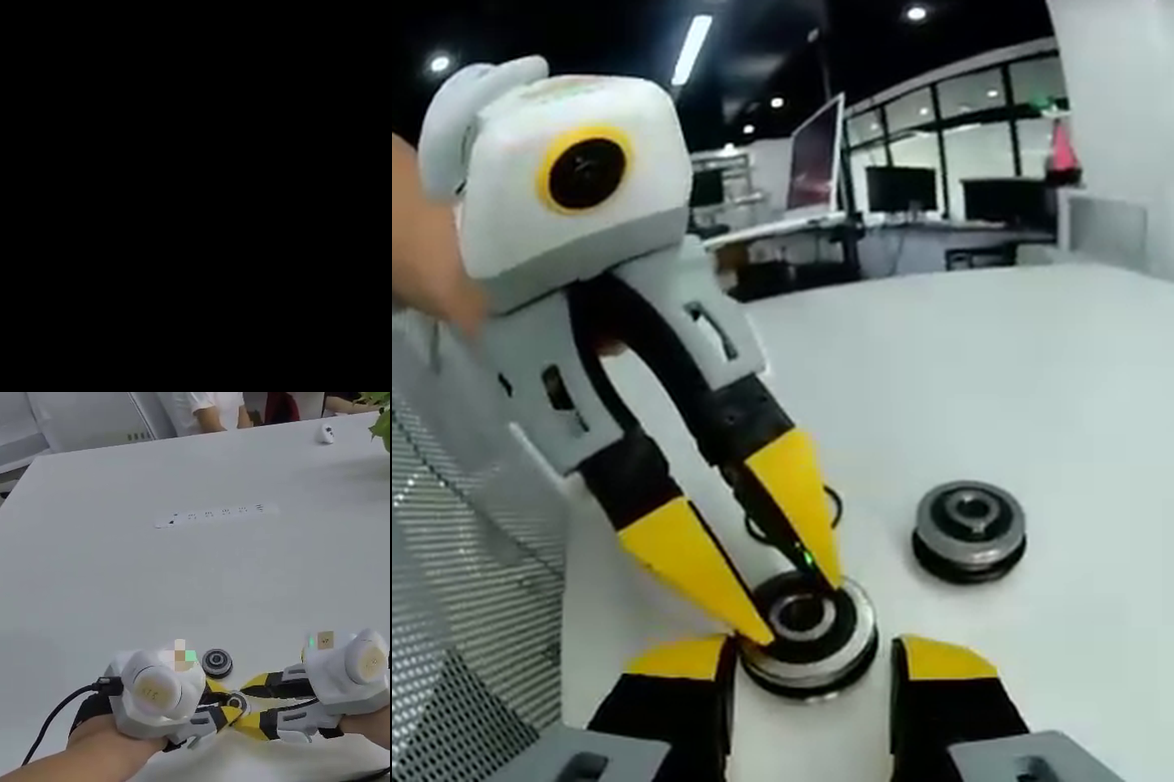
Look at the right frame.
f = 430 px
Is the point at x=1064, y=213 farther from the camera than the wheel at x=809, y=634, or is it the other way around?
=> Of the point at x=1064, y=213 and the wheel at x=809, y=634, the camera is farther from the point at x=1064, y=213.
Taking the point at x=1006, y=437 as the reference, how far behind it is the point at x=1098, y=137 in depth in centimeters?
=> The depth offset of the point at x=1098, y=137 relative to the point at x=1006, y=437 is 121.7 centimetres.
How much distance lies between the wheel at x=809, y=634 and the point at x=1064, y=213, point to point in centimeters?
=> The real-world distance between the wheel at x=809, y=634 and the point at x=1064, y=213 is approximately 182.3 centimetres.
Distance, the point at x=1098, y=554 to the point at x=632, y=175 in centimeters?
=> The real-world distance between the point at x=1098, y=554 and the point at x=632, y=175 is approximately 20.3 centimetres.
